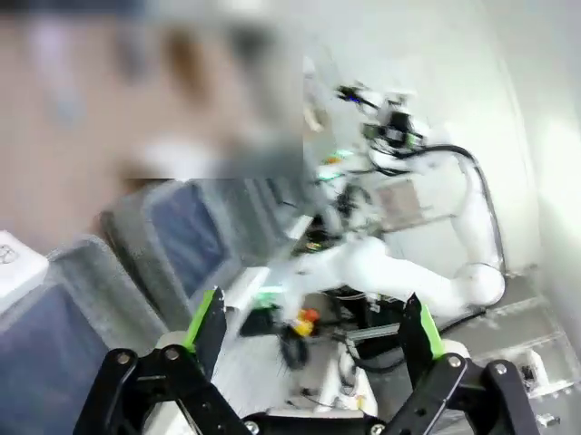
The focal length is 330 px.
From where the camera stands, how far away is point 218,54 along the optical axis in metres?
0.86

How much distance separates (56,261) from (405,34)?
10.439 feet

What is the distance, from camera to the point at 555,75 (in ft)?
5.81

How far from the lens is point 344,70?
2912mm

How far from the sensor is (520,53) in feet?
6.80

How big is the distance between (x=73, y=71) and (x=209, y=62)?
0.46m

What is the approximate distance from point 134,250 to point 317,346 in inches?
39.00

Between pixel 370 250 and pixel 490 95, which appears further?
pixel 490 95

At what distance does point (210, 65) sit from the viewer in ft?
2.62

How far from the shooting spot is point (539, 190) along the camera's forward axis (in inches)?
103.20

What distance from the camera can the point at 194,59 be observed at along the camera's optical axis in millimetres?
732

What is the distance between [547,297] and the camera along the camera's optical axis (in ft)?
9.33

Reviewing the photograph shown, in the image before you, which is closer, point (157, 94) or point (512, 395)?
point (512, 395)

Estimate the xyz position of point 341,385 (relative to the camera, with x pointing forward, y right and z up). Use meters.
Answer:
(1.143, 0.194, -0.624)

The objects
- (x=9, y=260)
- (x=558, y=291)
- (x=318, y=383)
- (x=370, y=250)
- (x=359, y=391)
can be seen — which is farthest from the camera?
(x=558, y=291)

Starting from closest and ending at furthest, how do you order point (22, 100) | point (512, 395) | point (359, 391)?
1. point (512, 395)
2. point (22, 100)
3. point (359, 391)

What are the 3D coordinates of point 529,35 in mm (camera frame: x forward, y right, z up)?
(1852, 1945, 1521)

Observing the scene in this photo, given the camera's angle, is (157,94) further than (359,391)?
No

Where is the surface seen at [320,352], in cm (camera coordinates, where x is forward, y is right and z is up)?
(120.3, 11.2, -50.6)

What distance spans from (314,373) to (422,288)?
0.56 metres

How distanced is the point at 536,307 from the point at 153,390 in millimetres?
3959

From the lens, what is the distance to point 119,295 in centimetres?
34.1

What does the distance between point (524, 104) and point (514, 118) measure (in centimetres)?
26.8
